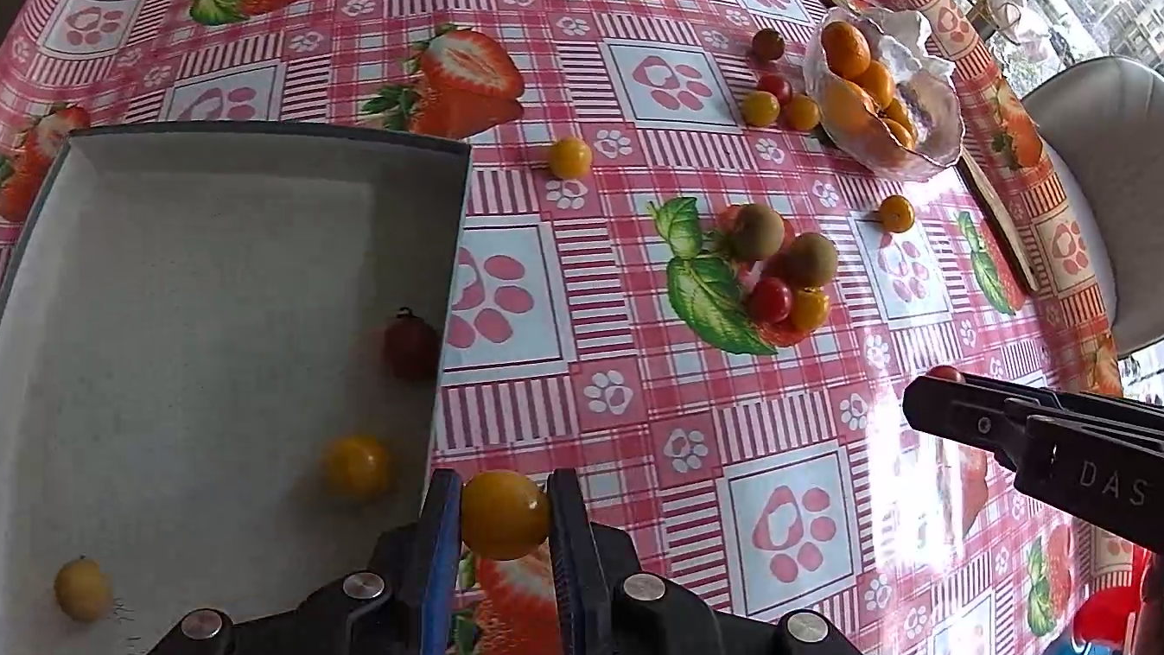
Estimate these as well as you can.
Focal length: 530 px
- Which word wrongly describes where the pale yellow fruit at x=82, y=589 is relative to the yellow cherry tomato at x=503, y=514, right or left?
- Right.
- To stop the dark red tomato at x=412, y=347 from being pushed sideways into the pale yellow fruit at x=82, y=589, which side of the dark red tomato at x=412, y=347 should a stopper go on, left or right, as the camera sees it?
- Left.
- If you index the photo as a matrix with rows counted from the top, does the orange-yellow tomato at x=356, y=468 sit in an earlier row than the pale yellow fruit at x=82, y=589?
- Yes.
